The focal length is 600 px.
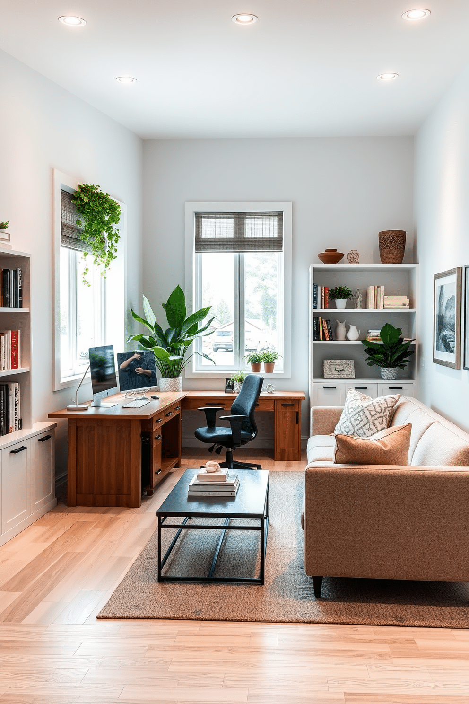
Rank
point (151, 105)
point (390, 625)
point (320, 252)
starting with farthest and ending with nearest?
point (320, 252) → point (151, 105) → point (390, 625)

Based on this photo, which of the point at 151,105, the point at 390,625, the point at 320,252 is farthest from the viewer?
the point at 320,252

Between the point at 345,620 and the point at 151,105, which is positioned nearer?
the point at 345,620

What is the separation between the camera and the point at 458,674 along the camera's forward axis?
90.5 inches

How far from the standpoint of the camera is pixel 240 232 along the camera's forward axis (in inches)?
248

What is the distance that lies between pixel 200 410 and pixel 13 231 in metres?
2.77

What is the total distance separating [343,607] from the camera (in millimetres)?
2816

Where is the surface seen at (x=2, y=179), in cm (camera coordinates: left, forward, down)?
(149, 385, -111)

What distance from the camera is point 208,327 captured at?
6129 millimetres

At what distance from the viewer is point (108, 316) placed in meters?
5.79

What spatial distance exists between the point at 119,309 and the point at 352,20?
3271 millimetres

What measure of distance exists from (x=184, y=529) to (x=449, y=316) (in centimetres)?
251

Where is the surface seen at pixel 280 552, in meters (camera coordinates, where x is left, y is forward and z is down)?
(-0.27, 3.51, 1.17)

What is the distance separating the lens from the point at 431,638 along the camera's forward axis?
255 cm

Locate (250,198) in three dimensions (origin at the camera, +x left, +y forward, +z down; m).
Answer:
(-0.16, 6.22, -1.59)

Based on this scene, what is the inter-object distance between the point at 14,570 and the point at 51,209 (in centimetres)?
257

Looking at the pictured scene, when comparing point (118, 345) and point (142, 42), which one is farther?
point (118, 345)

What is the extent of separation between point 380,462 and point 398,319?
3433mm

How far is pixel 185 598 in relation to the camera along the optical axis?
9.51ft

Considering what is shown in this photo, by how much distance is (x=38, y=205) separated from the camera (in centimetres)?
429

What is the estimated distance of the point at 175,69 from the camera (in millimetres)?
4336

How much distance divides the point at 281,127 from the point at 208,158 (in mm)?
860

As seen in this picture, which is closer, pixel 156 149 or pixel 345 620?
pixel 345 620
